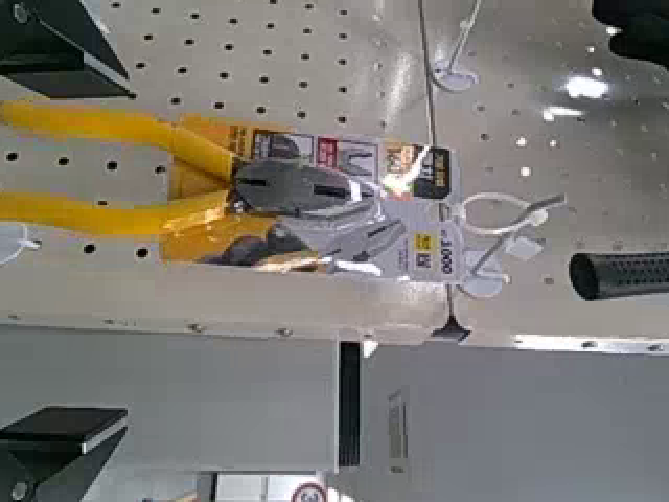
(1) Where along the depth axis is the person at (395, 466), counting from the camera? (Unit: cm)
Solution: This photo doesn't show any person.
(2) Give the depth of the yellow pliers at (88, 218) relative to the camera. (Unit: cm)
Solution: about 17.8 centimeters
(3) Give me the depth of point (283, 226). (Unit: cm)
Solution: about 19.6 centimeters
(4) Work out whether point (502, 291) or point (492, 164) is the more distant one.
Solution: point (492, 164)
